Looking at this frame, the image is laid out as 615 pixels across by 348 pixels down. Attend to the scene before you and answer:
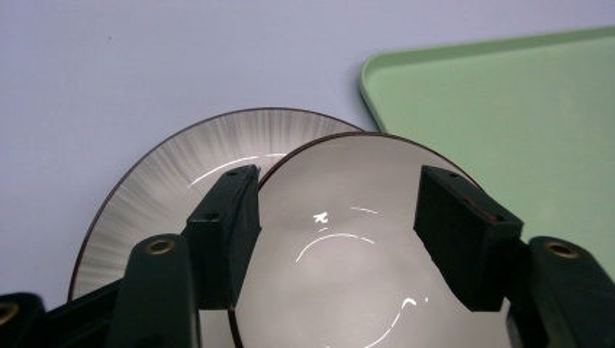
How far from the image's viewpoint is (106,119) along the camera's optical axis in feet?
0.63

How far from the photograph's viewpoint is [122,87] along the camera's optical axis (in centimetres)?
20.5

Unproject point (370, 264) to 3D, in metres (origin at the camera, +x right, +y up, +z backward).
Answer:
(0.035, -0.050, -0.175)

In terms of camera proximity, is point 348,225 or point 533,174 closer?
point 348,225

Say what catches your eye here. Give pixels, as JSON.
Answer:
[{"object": "smaller plate", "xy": [337, 196]}]

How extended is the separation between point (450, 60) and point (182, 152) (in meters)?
0.25

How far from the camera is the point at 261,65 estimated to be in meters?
0.24

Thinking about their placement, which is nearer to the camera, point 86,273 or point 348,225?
point 86,273

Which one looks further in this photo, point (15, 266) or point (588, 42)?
point (588, 42)

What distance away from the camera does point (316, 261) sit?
0.17 metres

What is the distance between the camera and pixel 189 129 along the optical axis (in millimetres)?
168

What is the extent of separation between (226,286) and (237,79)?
18.4 centimetres

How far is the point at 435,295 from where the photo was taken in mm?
160

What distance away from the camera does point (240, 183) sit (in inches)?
3.42

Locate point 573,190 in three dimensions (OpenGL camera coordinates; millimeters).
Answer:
(207, -13, -243)

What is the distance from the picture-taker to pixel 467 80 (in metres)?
0.28

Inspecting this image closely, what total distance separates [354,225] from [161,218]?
0.341 feet

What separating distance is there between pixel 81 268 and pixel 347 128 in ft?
0.49
